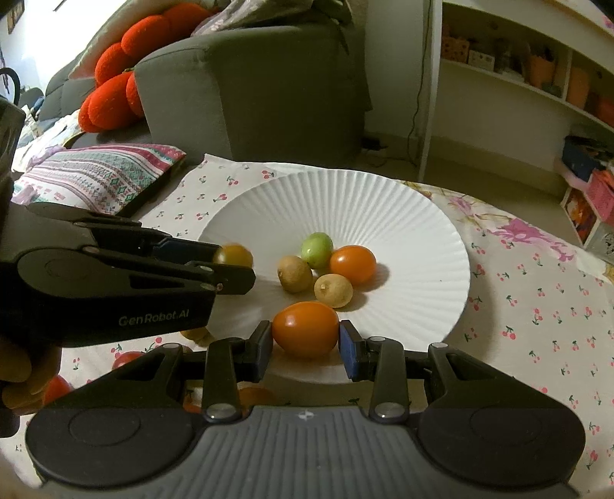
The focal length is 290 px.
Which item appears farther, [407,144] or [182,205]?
[407,144]

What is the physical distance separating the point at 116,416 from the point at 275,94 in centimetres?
47.8

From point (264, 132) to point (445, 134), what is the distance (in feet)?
3.045

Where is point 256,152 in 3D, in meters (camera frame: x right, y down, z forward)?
(-0.076, -0.168, 0.417)

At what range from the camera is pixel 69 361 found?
0.191 meters

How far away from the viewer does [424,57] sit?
73.8cm

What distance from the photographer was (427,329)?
0.539 ft

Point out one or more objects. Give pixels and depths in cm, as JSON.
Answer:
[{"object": "orange tomato-like fruit", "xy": [306, 327], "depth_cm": 13.2}, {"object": "cherry-print cloth", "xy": [537, 307], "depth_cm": 20.4}]

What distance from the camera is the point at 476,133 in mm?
932

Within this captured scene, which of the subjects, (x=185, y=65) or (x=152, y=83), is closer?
(x=185, y=65)

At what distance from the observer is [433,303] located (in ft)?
0.593

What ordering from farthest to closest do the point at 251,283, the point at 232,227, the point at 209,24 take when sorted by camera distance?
1. the point at 209,24
2. the point at 232,227
3. the point at 251,283

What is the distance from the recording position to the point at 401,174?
986mm

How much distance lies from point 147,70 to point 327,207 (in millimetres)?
355

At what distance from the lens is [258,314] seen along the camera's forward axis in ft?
0.643

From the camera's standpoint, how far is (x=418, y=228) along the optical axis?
234mm

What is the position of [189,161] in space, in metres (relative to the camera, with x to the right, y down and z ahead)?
(-0.185, -0.160, 0.410)

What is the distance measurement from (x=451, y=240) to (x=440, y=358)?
16.0cm
